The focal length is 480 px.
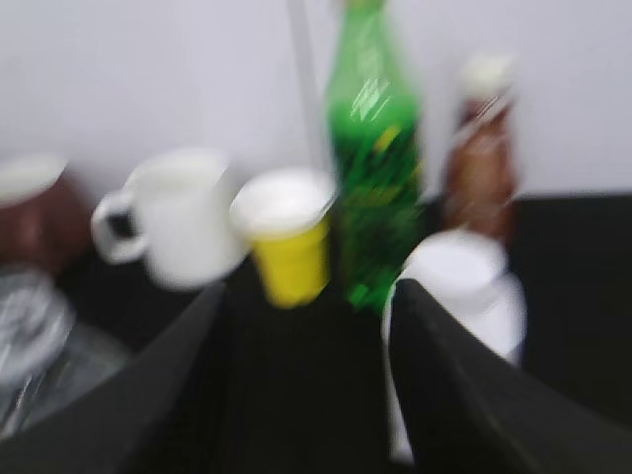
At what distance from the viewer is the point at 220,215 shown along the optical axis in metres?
0.454

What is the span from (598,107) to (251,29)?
33.5 cm

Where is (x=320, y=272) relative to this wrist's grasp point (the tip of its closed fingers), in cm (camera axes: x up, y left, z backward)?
(-2.1, -0.3, -30.1)

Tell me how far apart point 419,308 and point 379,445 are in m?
0.238

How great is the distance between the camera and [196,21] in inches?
18.57

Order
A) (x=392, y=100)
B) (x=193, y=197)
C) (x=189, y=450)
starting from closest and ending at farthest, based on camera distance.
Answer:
(x=189, y=450), (x=392, y=100), (x=193, y=197)

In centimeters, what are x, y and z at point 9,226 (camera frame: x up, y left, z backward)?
(-0.7, 29.4, -46.5)

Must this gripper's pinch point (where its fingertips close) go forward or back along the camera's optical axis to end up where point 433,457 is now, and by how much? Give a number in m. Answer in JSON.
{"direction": "back", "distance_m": 0.033}

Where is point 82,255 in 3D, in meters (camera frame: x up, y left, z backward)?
(-0.040, 0.260, -0.538)

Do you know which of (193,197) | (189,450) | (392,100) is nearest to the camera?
(189,450)

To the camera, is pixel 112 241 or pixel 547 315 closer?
pixel 547 315

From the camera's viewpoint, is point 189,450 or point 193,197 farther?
point 193,197

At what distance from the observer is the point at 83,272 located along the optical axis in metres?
0.512

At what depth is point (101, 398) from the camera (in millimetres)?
72

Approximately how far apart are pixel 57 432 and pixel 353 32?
0.279m

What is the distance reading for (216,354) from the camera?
0.330 feet

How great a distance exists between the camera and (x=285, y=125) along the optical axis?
1.735 ft

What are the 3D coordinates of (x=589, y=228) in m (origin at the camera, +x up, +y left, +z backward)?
(-0.009, -0.250, -0.450)

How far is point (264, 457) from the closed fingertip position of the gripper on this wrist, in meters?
0.231

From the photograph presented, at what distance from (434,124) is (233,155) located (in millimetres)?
227

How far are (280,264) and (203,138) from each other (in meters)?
0.226

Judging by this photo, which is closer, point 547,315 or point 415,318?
point 415,318

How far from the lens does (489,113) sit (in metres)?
0.372

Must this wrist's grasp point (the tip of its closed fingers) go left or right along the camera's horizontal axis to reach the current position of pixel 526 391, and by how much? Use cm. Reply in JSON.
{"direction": "right", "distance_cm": 3.2}

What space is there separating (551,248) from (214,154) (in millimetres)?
366

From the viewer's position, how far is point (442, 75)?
0.459 meters

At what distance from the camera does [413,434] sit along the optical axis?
0.103 metres
